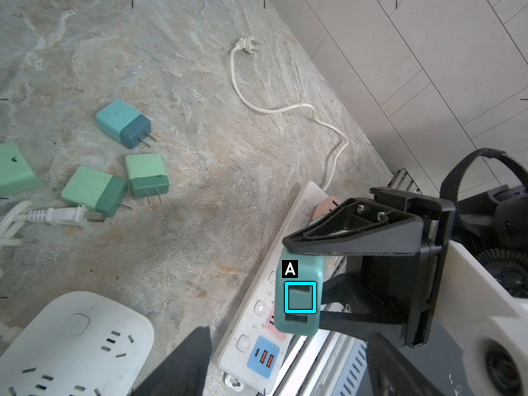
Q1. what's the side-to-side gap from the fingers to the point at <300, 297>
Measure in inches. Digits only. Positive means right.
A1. 0.3

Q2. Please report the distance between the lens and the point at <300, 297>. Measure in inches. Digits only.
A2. 4.8

